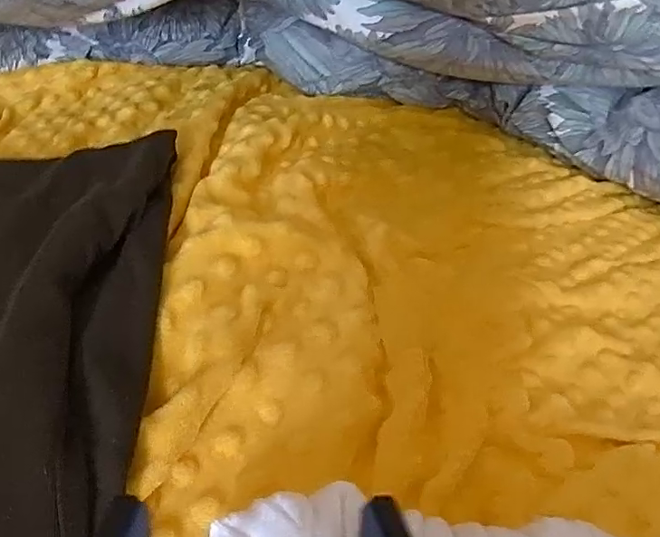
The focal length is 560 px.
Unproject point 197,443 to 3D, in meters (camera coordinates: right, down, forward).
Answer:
(-0.045, 0.060, 0.181)

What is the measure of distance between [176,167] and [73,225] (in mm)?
86

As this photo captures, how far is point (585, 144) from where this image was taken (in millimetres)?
383

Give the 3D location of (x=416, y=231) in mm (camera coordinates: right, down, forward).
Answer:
(47, -21, 304)

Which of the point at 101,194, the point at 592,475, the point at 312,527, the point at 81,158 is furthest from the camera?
the point at 81,158

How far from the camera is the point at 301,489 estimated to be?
173mm

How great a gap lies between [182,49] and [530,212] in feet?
0.978

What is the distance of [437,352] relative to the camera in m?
0.234

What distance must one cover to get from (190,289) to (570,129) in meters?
0.315

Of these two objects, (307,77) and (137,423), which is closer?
(137,423)

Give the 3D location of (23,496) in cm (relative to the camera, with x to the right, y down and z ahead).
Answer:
(-8.9, 6.5, 13.5)

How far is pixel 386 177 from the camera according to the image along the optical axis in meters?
0.353

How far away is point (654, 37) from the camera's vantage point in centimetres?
30.8

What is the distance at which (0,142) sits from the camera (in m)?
0.327

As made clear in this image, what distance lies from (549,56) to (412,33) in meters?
0.094

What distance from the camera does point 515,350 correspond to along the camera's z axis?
0.809ft

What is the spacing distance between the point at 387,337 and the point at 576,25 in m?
0.249

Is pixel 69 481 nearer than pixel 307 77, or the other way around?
pixel 69 481

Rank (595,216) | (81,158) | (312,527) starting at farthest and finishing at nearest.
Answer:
(595,216)
(81,158)
(312,527)

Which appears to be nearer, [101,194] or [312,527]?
[312,527]

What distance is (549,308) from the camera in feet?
0.917

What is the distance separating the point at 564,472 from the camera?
0.649 feet

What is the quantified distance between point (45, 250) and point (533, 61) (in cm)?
32.6
